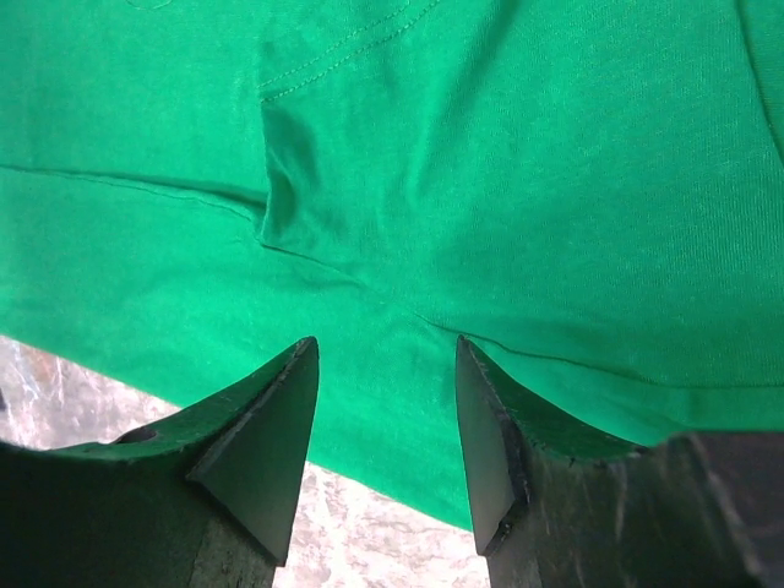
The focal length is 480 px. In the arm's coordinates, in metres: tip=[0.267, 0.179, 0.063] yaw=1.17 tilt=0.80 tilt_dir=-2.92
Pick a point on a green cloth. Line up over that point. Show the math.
Green cloth: pixel (545, 180)
Spot straight below the gripper: (454, 311)
Offset right in the image ≈ 0.033 m
Offset up in the image ≈ 0.051 m
Image right, in the arm's axes = (cos(yaw), sin(yaw)) = (cos(1.17), sin(1.17)) = (0.390, 0.921)
Image up, in the arm's axes = (-sin(yaw), cos(yaw)) = (-0.921, 0.390)
Move = offset right * image right + offset up * image up = 0.033 * (0.390, 0.921) + 0.051 * (-0.921, 0.390) = (-0.034, 0.050) m
New position = tip + move = (0.267, 0.179) + (-0.034, 0.050) = (0.233, 0.229) m
Distance to move = sqrt((-0.034)^2 + 0.050^2) = 0.060 m
Already lined up (within 0.02 m)? 0.060 >= 0.02, so no
